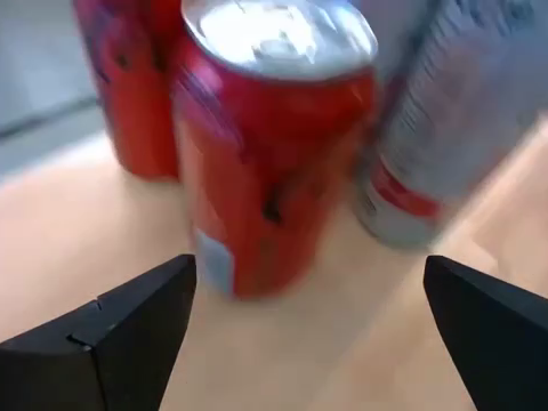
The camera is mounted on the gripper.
Gripper fingertips to the tall silver printed beverage can at pixel [505, 46], straight line: at most 4.2cm?

Nope.

Tell me whether the tall silver printed beverage can at pixel [505, 46] is left or right of the red can at pixel [274, 93] in the image.

Right.

